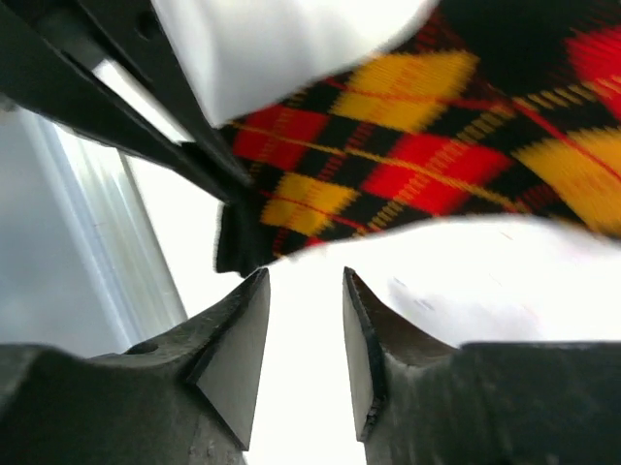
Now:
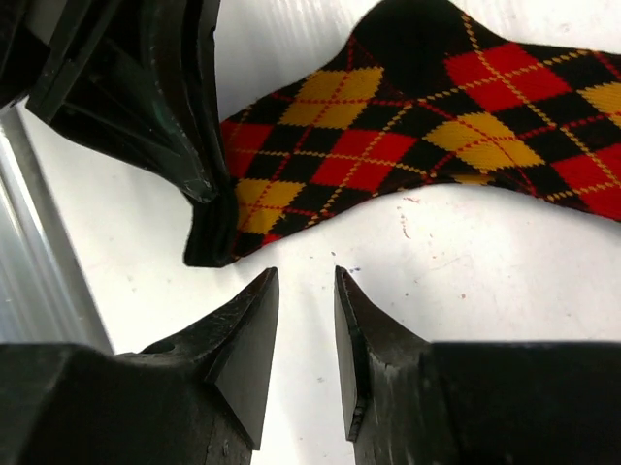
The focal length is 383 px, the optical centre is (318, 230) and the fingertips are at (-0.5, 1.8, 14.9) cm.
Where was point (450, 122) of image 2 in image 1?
[554, 140]
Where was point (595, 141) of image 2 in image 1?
out of view
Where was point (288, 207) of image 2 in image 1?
[332, 214]
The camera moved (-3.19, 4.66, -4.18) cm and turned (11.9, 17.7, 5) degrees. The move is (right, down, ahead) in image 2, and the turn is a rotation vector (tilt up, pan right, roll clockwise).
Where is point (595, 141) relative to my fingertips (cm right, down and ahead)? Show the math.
Match in image 1: out of view, so can't triangulate
Depth: about 18.4 cm
Right of the camera: about 13.5 cm
Down from the camera: about -4.3 cm
Offset = (right, down, depth) - fingertips = (13.5, -4.3, 18.4) - (-0.5, 1.8, 14.9) = (14.0, -6.1, 3.5) cm
Between the fingers? no
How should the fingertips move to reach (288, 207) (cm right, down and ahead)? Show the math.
Match in image 1: (332, 214)
Lens distortion: small
Without the rotation = (332, 214) rotated by (-11.9, -17.7, -5) degrees = (212, 300)
Parallax in y = 300 - 207 = 93 px
Pixels from centre = 300 - 230 = 70 px
Depth = (focal length * move down - pixels from centre * move ahead) / parallax = (383 * 4.66 - 70 * (-4.18)) / 93 = (1784.78 - (-292.6)) / 93 = 2077.38 / 93 = 22.3 cm
Right of the camera = (x - centre x) * depth / focal length = (288 - 318) * 22.3 / 383 = -1.7 cm
Down from the camera = (y - centre y) * depth / focal length = (207 - 230) * 22.3 / 383 = -1.3 cm
Offset = (right, down, depth) - fingertips = (-1.7, -1.3, 22.3) - (-0.5, 1.8, 14.9) = (-1.2, -3.1, 7.4) cm
Between the fingers? no
